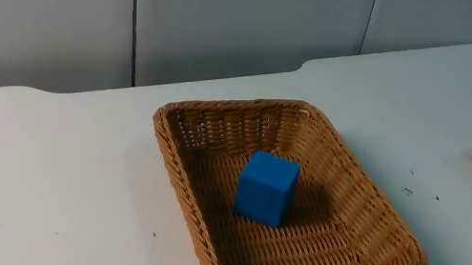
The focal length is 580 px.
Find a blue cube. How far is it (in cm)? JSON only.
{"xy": [266, 186], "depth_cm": 56.1}
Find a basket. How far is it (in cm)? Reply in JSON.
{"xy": [284, 211], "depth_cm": 58.1}
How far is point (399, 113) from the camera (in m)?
0.86
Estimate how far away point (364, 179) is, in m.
0.59
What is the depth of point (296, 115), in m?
0.69
